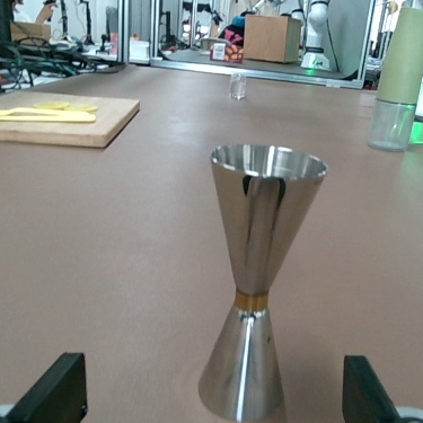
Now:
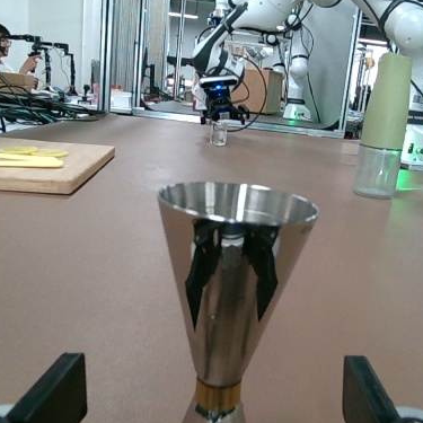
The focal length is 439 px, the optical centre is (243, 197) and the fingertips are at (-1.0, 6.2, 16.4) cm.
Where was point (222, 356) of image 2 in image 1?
[255, 273]
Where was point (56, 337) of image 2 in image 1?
[113, 268]
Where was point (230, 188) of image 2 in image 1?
[262, 150]
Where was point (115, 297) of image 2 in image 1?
[157, 237]
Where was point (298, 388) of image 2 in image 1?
[312, 308]
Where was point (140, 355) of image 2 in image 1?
[183, 282]
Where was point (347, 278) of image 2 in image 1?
[358, 223]
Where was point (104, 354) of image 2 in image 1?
[154, 281]
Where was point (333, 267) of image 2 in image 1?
[346, 214]
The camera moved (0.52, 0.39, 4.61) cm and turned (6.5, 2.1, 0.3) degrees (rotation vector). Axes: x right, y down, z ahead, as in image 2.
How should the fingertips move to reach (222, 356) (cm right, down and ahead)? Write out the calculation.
Same point in image 1: (255, 273)
Lens distortion: small
Without the rotation = (255, 273) rotated by (-6.5, -2.1, -0.3) degrees = (240, 325)
Disparity in y = 325 − 356 = -31 px
Pixels from centre = 325 − 197 = 128 px
Depth = (focal length × move down − pixels from centre × move ahead) / disparity = (439 × 0.39 − 128 × 4.61) / (-31) = (171.21 − 590.08) / (-31) = -418.87 / (-31) = 13.5 cm
Right of the camera = (x − centre x) × depth / focal length = (222 − 243) × 13.5 / 439 = -0.6 cm
Down from the camera = (y − centre y) × depth / focal length = (356 − 197) × 13.5 / 439 = 4.9 cm
From the fingertips = (right, down, depth) − fingertips = (-0.6, 4.9, 13.5) − (-1.0, 6.2, 16.4) = (0.4, -1.3, -2.9) cm
Would closing now pinch that exact spot? maybe
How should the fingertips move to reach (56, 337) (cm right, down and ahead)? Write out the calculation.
Same point in image 1: (113, 268)
Lens distortion: small
Without the rotation = (113, 268) rotated by (-6.5, -2.1, -0.3) degrees = (92, 322)
Disparity in x = 92 − 56 = 36 px
Pixels from centre = 92 − 243 = -151 px
Depth = (focal length × move right − pixels from centre × move ahead) / disparity = (439 × 0.52 − (-151) × 4.61) / 36 = (228.28 − (-696.11)) / 36 = 924.39 / 36 = 25.7 cm
Right of the camera ≈ -11.1 cm
Down from the camera ≈ 8.3 cm
From the fingertips = (right, down, depth) − fingertips = (-11.1, 8.3, 25.7) − (-1.0, 6.2, 16.4) = (-10.1, 2.1, 9.3) cm
Would closing now pinch that exact spot? no
